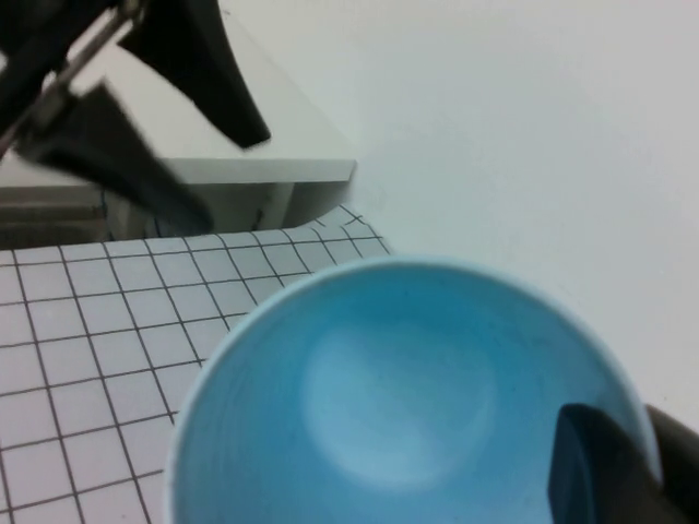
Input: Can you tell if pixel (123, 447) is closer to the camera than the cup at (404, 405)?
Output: Nope.
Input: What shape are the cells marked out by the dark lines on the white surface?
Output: Roughly square
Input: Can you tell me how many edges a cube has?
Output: A cube has 12 edges.
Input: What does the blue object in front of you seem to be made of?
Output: It seems to be made of smooth plastic.
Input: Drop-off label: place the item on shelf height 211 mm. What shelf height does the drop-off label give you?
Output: The label gives a shelf height of 211 mm.
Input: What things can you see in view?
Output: Cup, gripper fingers, gridded surface, white wall
